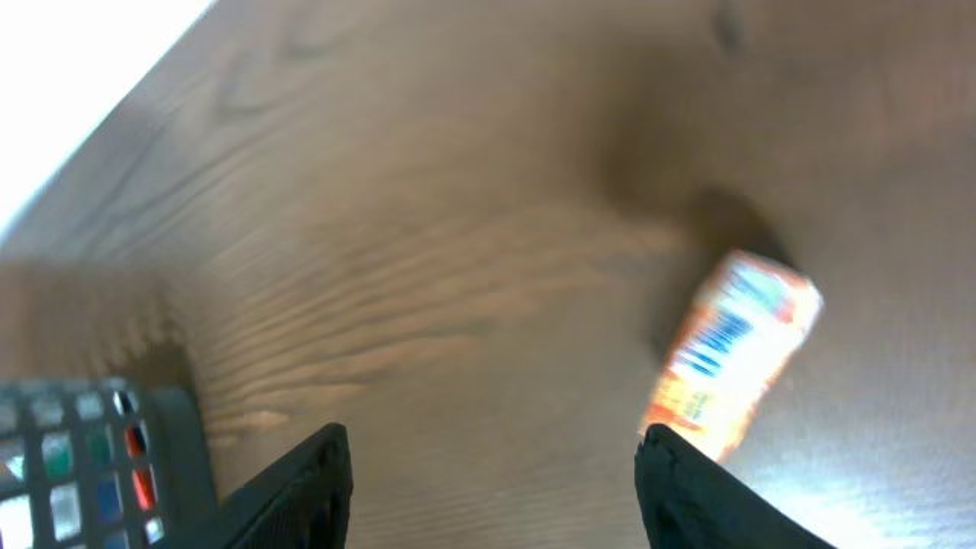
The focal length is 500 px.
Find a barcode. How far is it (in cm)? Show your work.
Position in the image: (709, 348)
Endpoints: (694, 368), (735, 315)
Span in pixels = √((735 - 694)² + (368 - 315)²) = 67 px
Real span ≈ 2.3 cm
Depth = focal length · real span / span in pixels = 500 · 2.3 / 67 = 17.2 cm
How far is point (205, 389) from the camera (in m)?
0.394
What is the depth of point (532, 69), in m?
0.263
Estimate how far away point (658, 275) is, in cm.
22.9
